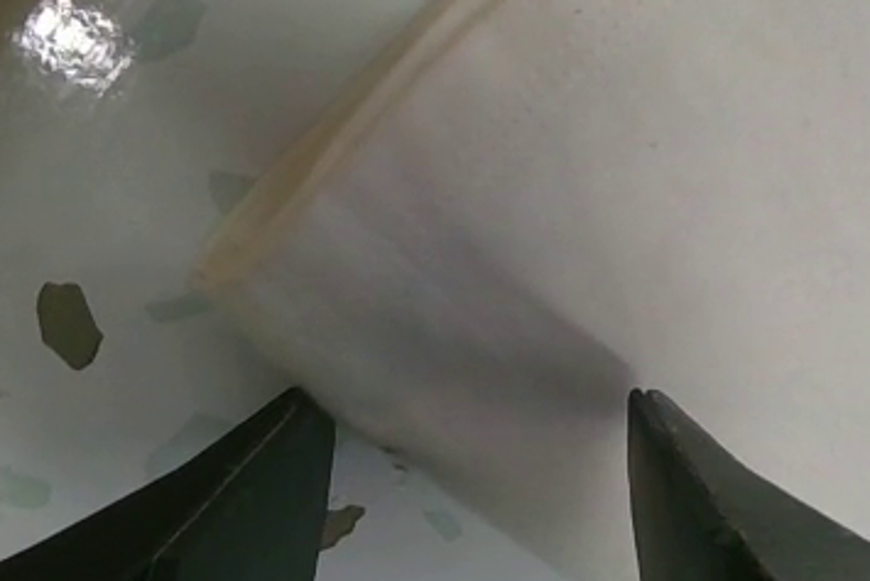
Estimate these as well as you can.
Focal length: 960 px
[request] What distance is the cloth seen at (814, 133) from the camera at, in cm? Use a full sentence.
[reply] The cloth sits 15.0 cm from the camera.
[request] Is my end effector aligned on the cloth inside 3 cm? Reply YES or NO.
[reply] NO
